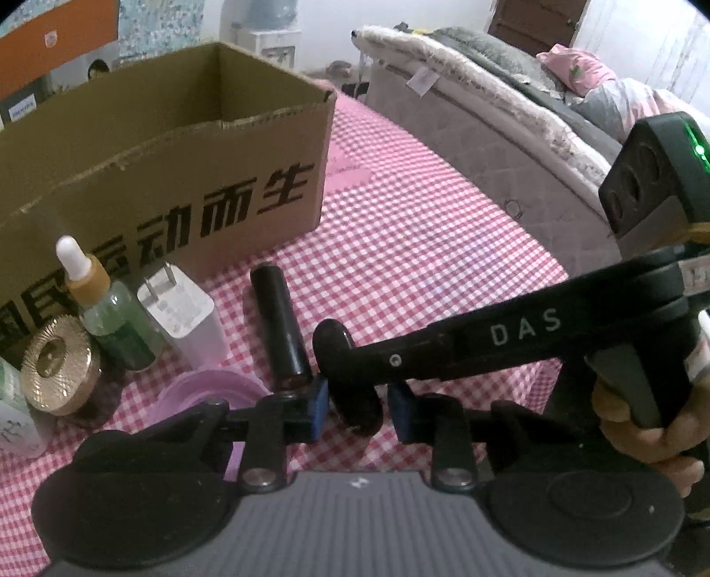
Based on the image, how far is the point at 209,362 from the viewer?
17.1 cm

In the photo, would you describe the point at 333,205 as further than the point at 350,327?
Yes

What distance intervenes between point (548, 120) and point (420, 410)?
530 mm

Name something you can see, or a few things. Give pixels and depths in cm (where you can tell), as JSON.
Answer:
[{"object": "cardboard box", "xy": [177, 176], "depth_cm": 14.3}, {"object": "black cylinder", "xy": [279, 328], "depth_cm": 18.3}, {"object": "black case", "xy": [350, 377]}, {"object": "checked cloth", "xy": [422, 248], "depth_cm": 26.6}]

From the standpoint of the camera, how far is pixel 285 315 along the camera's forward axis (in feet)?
0.619

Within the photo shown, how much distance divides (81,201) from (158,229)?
0.052 m

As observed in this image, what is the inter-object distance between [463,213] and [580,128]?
1.326 feet

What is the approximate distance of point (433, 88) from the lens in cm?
55.7

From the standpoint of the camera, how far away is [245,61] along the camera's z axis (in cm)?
23.1

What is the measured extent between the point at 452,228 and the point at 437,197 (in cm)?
4.4

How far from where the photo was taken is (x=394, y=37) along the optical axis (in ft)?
1.810

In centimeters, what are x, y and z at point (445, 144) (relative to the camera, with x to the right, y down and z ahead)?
(18.3, -29.5, 61.8)

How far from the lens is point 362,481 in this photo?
5.9 centimetres

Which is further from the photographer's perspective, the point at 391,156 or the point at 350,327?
the point at 391,156

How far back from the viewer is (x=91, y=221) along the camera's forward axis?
12.2 centimetres

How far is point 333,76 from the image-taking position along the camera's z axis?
68.23 inches

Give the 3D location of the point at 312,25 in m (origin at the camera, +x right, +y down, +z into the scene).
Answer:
(-0.245, -1.509, 1.461)
